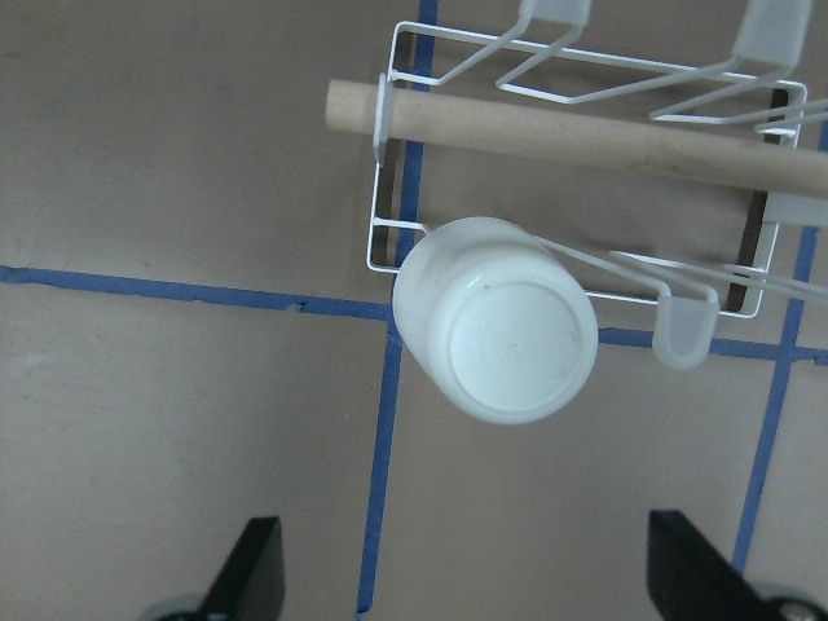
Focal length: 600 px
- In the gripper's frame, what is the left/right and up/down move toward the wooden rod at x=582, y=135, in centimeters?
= 3 to the right, then 11 up
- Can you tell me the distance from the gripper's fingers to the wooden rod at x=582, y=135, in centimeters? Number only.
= 11
